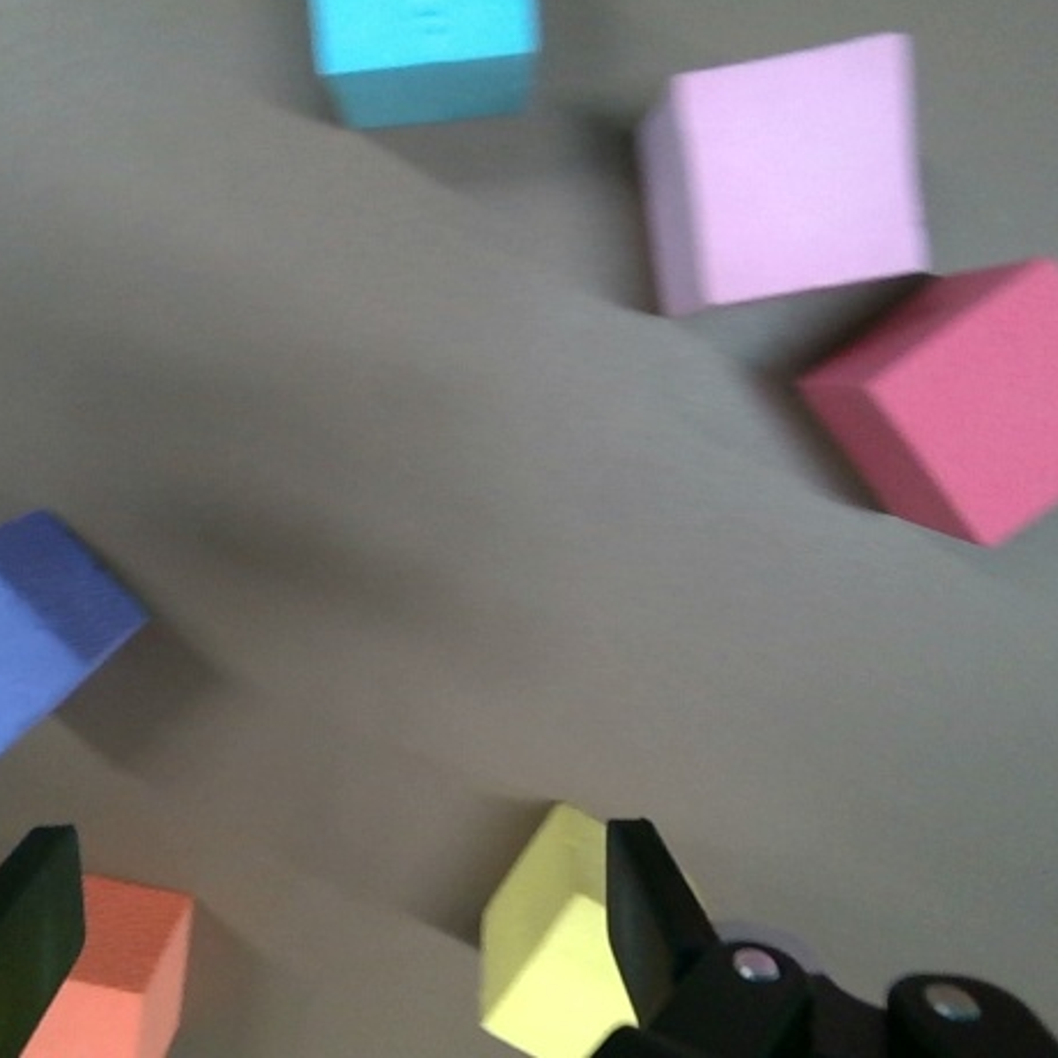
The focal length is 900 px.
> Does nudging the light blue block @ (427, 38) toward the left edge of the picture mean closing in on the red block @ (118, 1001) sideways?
yes
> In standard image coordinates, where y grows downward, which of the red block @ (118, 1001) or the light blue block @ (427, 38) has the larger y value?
the red block
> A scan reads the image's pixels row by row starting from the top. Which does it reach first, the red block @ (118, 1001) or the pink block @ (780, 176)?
the pink block
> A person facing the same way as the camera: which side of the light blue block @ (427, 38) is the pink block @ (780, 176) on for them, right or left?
right
